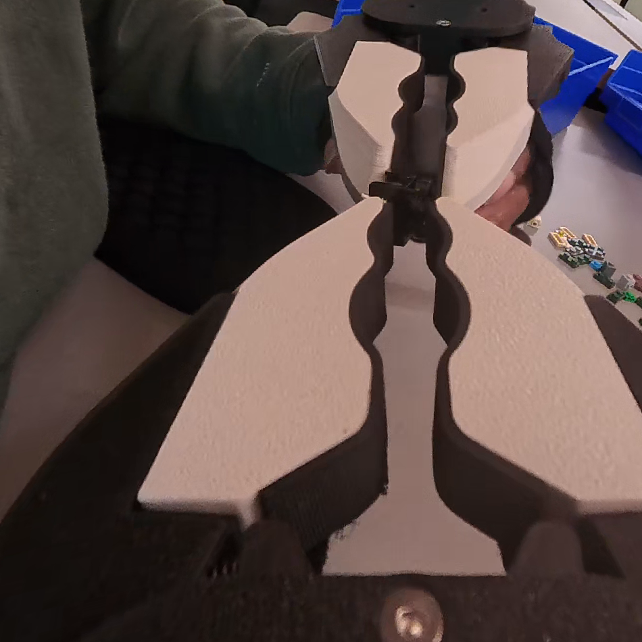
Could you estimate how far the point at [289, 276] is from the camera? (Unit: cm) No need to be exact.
Around 10 cm.
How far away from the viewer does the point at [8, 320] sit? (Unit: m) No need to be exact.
About 0.21 m from the camera.
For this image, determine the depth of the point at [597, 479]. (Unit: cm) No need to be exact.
I'd say 6 cm.
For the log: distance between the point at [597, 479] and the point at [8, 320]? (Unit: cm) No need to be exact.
20 cm
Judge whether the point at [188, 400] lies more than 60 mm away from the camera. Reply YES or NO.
YES
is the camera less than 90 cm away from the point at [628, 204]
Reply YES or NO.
YES
